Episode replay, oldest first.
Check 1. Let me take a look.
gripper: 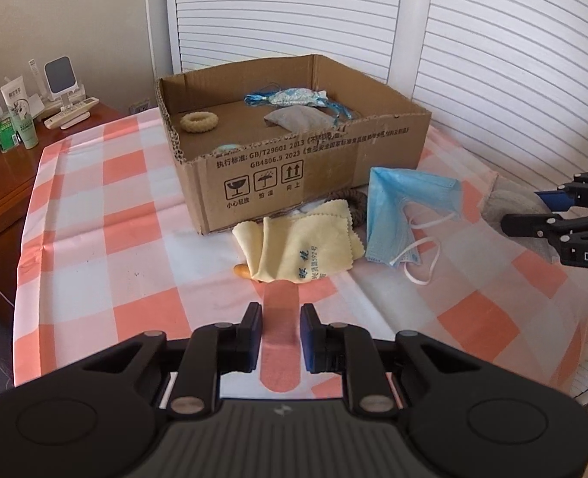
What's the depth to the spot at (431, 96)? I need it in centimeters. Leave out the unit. 47.7
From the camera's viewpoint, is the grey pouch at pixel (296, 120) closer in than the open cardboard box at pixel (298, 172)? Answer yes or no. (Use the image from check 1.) no
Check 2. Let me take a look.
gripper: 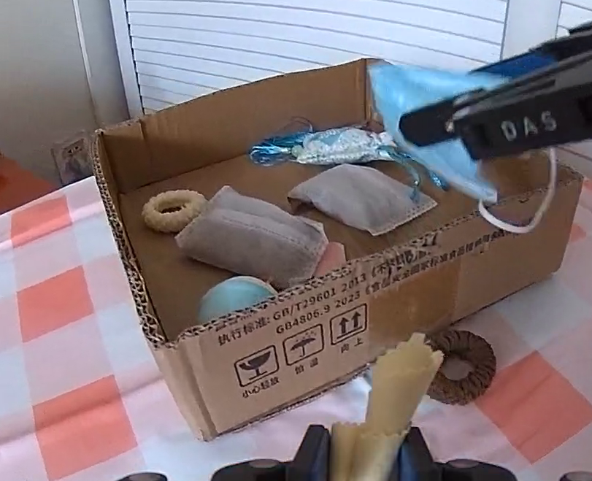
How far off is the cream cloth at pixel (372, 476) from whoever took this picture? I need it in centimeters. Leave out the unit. 12.5
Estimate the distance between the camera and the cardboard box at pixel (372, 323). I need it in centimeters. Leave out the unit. 26.7
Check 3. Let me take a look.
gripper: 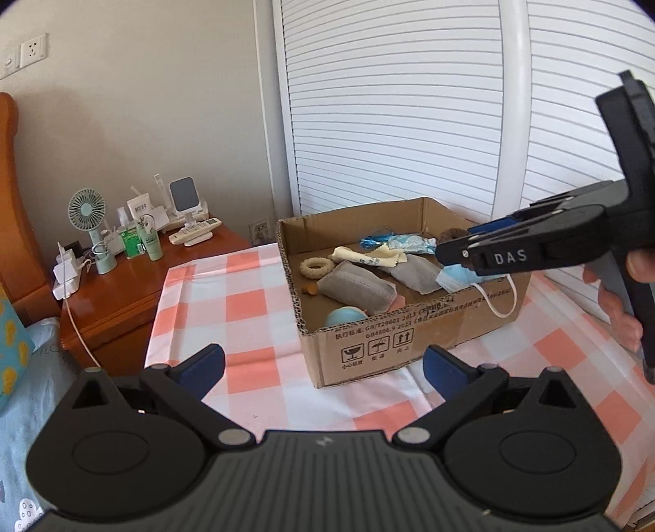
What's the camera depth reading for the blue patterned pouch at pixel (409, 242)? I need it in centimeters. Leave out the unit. 43.0
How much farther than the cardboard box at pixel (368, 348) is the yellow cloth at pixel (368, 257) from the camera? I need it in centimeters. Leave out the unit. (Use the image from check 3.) 12.1
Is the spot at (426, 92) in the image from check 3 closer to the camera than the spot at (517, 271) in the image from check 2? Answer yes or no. no
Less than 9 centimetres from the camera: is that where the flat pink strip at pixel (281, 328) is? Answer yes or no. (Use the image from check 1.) no
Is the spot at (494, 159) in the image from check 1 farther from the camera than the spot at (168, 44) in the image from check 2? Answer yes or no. no
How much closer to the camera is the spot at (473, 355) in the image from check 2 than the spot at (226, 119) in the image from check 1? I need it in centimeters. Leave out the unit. 11.8
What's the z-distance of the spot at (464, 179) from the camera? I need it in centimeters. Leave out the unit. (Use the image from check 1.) 34.9
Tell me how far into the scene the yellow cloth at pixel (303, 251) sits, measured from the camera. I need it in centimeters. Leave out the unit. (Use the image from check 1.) 25.0
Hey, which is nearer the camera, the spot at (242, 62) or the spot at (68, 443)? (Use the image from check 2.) spot at (68, 443)
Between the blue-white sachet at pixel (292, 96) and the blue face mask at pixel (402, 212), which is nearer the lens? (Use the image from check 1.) blue face mask
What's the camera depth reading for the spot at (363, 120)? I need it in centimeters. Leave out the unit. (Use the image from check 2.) 50.6
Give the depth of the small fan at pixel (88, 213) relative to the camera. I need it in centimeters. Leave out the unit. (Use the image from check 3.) 55.8
